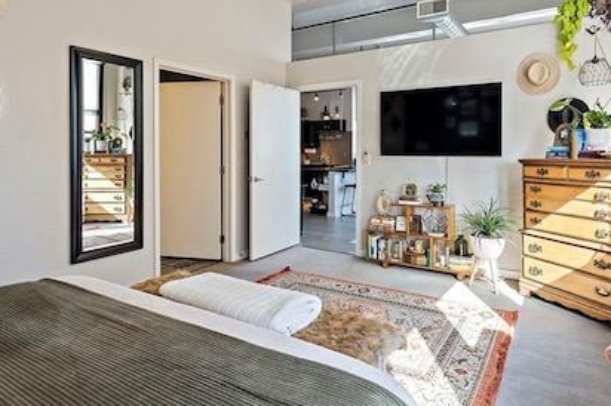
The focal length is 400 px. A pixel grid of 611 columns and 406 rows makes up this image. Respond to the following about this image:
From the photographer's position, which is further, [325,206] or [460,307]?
[325,206]

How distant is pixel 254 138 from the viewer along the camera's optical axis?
4664mm

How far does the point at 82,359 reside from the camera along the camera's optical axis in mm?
1257

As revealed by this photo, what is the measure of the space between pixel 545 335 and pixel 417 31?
4922mm

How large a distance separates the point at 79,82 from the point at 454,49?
141 inches

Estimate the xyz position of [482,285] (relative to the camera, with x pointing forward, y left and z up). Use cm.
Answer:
(384, -168, -76)

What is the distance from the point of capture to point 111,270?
359cm

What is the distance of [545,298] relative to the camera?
337 centimetres

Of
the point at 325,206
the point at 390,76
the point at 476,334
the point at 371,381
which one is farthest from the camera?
the point at 325,206

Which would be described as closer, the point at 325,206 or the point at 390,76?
the point at 390,76

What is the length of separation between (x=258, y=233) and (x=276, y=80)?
6.55ft

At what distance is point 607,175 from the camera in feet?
9.44

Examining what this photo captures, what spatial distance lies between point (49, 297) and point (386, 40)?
6.25 m

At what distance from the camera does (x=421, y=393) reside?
7.07 feet

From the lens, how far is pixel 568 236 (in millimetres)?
3168

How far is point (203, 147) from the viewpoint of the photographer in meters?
4.69

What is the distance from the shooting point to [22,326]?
1515mm

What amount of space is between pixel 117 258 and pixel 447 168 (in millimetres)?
3356

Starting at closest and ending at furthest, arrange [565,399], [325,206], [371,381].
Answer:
[371,381] < [565,399] < [325,206]

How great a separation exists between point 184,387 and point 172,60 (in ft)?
11.4

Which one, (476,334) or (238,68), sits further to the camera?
(238,68)

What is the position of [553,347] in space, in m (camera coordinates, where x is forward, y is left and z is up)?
(2.61, -1.59, -0.91)

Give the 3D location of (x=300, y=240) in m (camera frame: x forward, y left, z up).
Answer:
(5.74, 0.06, -0.51)
